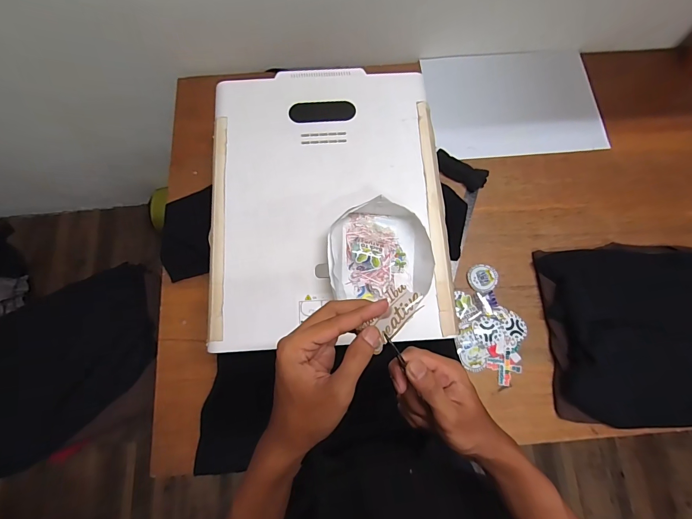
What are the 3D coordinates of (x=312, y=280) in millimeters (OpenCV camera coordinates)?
(-56, 34, 566)

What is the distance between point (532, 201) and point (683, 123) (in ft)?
1.531

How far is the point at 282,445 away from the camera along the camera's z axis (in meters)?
0.282

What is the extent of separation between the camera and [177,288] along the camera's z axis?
0.716 meters

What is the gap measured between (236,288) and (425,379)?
1.185 ft

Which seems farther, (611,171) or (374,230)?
(611,171)

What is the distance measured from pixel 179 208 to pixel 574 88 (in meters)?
0.986

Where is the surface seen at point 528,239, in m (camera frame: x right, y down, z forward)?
(0.401, -0.044, 0.756)

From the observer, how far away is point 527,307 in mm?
721

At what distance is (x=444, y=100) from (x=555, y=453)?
4.485ft

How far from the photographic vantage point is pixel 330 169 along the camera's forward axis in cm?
61.7

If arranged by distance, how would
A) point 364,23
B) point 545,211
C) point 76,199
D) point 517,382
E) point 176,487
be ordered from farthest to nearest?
1. point 76,199
2. point 176,487
3. point 364,23
4. point 545,211
5. point 517,382

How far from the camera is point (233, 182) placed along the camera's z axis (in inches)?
23.87

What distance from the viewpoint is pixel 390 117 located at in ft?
2.095

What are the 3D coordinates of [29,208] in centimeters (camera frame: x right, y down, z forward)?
(-150.7, -24.1, 163.3)

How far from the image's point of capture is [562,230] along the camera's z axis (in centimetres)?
78.1

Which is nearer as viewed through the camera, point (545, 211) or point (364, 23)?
point (545, 211)

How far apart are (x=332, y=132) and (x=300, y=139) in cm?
5.9

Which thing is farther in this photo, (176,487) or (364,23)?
(176,487)

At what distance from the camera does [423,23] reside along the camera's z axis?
914 millimetres

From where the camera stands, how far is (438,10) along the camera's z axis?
892 mm

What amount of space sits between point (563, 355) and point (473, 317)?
181mm

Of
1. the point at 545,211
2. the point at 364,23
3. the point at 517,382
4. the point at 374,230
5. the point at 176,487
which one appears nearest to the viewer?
the point at 374,230
